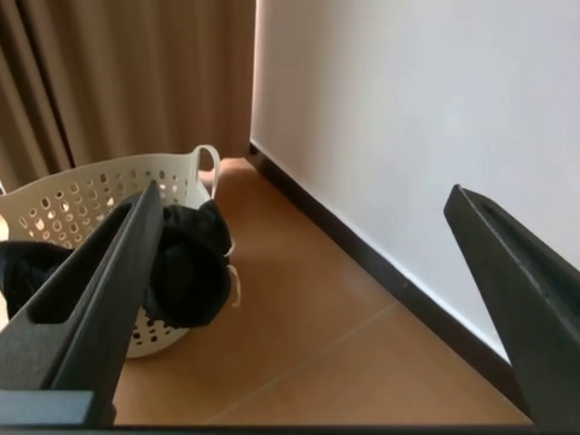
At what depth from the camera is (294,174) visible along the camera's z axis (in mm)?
1354

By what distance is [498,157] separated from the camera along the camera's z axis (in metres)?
0.767

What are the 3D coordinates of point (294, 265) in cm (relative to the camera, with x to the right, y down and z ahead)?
(1.3, 14.3, 117.0)

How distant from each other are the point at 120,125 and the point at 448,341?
42.10 inches

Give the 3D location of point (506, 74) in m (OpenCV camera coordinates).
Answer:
(0.387, -0.255, 0.704)

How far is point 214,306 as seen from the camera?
0.680 m

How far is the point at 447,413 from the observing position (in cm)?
86.5

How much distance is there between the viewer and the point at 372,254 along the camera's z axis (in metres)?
1.146

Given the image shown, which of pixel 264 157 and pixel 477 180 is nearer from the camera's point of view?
pixel 477 180

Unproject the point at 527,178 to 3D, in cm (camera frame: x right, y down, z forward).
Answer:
(44.0, -7.3, 73.5)

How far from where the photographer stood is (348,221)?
3.936 feet

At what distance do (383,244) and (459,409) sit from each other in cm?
43.7

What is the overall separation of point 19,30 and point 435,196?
3.351ft

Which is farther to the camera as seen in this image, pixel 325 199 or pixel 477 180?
pixel 325 199

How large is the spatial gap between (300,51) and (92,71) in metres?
0.569

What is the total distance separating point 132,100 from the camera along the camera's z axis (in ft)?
3.687

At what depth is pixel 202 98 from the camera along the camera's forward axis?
127.6cm

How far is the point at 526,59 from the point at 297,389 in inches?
31.05

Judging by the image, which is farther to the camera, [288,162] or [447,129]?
[288,162]

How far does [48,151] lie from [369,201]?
0.896m

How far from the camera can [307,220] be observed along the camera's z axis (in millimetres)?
1328
